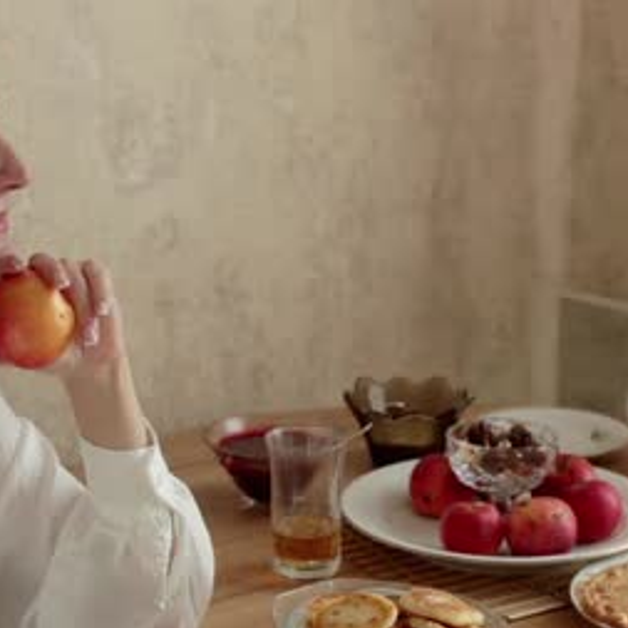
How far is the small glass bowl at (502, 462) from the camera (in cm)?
178.9
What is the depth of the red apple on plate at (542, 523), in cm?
170.9
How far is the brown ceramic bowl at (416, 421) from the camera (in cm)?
205.8
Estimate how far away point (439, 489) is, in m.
1.826
